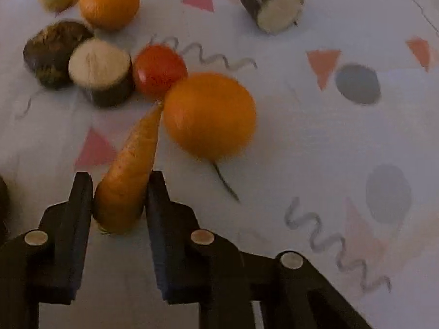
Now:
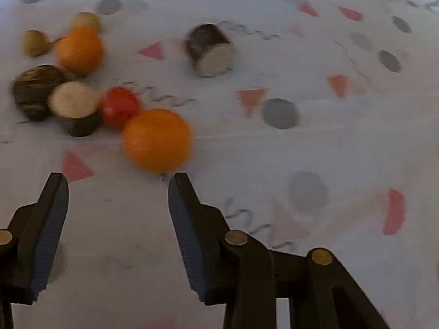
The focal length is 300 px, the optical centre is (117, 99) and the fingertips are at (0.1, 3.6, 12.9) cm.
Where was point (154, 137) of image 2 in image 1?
[204, 111]
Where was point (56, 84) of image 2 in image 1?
[78, 44]
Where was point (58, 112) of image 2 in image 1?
[80, 79]
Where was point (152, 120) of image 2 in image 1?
[201, 88]
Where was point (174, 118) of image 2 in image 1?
[230, 86]
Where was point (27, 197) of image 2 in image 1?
[43, 183]
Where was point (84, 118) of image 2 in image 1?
[112, 85]
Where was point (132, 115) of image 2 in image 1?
[174, 81]
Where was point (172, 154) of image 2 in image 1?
[227, 134]
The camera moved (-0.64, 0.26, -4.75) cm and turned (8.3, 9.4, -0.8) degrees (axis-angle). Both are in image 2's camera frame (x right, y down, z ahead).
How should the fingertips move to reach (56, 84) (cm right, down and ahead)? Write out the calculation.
Same point in image 1: (78, 44)
Lens distortion: small
Corrected for the turn = (78, 44) rotated by (-8.3, -9.4, 0.8) degrees = (28, 86)
Parallax in x = 28 − 56 = -28 px
Pixels from centre = 28 − 117 = -89 px
Depth = (focal length × move right − pixels from centre × move ahead) / parallax = (300 × (-0.64) − (-89) × (-4.75)) / (-28) = (-192 − 422.75) / (-28) = -614.75 / (-28) = 22.0 cm
Right of the camera = (x − centre x) × depth / focal length = (56 − 117) × 22.0 / 300 = -4.5 cm
Down from the camera = (y − centre y) × depth / focal length = (84 − 99) × 22.0 / 300 = -1.1 cm
From the fingertips = (right, down, depth) − fingertips = (-4.5, -1.1, 22.0) − (0.1, 3.6, 12.9) = (-4.6, -4.7, 9.1) cm
Would the fingertips close on that exact spot? no
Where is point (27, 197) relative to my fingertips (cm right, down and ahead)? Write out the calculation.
Same point in image 1: (43, 183)
Lens distortion: large, but it mostly cancels out here
Corrected for the turn = (43, 183) rotated by (-8.3, -9.4, 0.8) degrees = (-20, 237)
Parallax in x = -20 − 27 = -47 px
Pixels from centre = -20 − 117 = -137 px
Depth = (focal length × move right − pixels from centre × move ahead) / parallax = (300 × (-0.64) − (-137) × (-4.75)) / (-47) = (-192 − 650.75) / (-47) = -842.75 / (-47) = 17.9 cm
Right of the camera ≈ -5.8 cm
Down from the camera ≈ 6.3 cm
From the fingertips = (right, down, depth) − fingertips = (-5.8, 6.3, 17.9) − (0.1, 3.6, 12.9) = (-5.9, 2.7, 5.0) cm
Would the fingertips close on that exact spot? no
